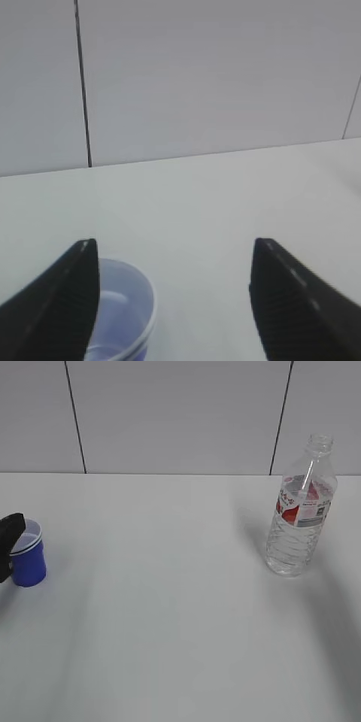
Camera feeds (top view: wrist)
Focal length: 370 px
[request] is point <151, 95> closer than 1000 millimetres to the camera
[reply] Yes
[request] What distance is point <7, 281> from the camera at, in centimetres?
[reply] Point <7, 281> sits about 30.6 centimetres away.
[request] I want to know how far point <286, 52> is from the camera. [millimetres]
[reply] It's roughly 483 millimetres from the lens.
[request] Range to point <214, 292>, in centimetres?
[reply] I'd estimate 31.0 centimetres.
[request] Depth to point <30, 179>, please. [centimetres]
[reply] Somewhere near 43.5 centimetres.
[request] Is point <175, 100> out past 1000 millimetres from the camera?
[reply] No
